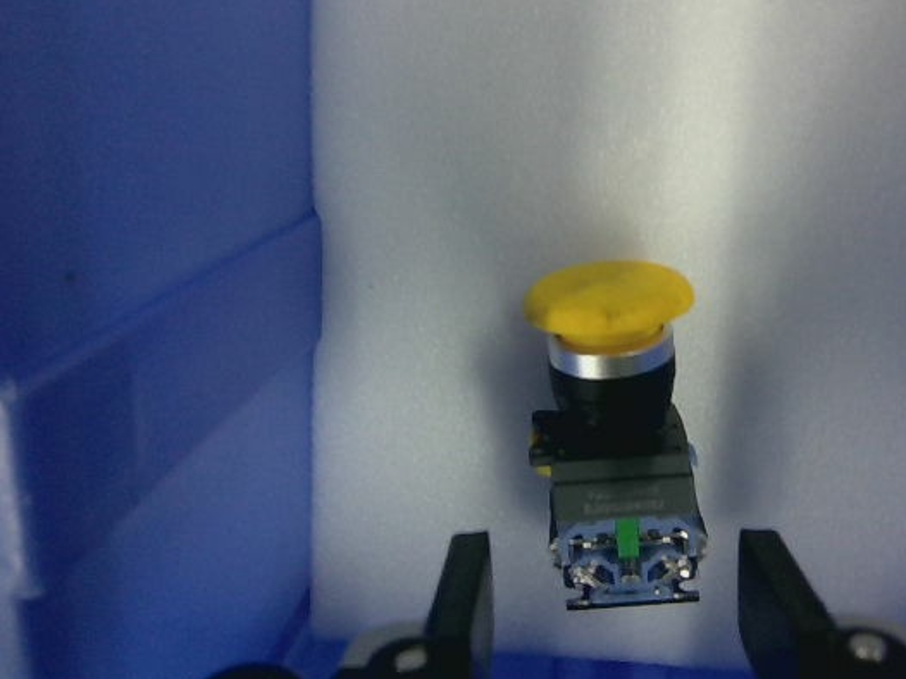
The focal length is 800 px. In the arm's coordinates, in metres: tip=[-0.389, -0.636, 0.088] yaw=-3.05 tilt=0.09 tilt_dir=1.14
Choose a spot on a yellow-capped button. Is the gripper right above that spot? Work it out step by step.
Yellow-capped button: at (610, 307)
Spot straight below the gripper: (611, 521)
Error right in the image ≈ 0.000 m
Error up in the image ≈ 0.049 m
Image right, in the arm's axes = (cos(yaw), sin(yaw)) = (cos(-3.05), sin(-3.05)) = (-0.996, -0.091)
Image up, in the arm's axes = (-sin(yaw), cos(yaw)) = (0.091, -0.996)
Move = error right · image right + error up · image up = 0.000 · (-0.996, -0.091) + 0.049 · (0.091, -0.996) = (0.004, -0.049) m
Target = tip + move = (-0.389, -0.636) + (0.004, -0.049) = (-0.385, -0.685) m
Distance to move = √(0.004² + (-0.049)²) = 0.049 m
Lined up (within 0.02 m)? 0.049 ≥ 0.02, so no
